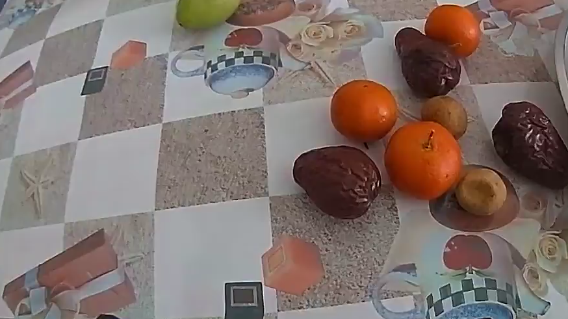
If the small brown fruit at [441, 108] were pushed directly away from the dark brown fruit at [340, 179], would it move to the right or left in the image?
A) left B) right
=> B
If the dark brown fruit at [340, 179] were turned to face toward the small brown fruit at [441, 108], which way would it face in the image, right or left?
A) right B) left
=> A
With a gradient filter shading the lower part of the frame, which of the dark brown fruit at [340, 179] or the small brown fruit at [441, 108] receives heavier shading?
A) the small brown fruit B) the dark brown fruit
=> B
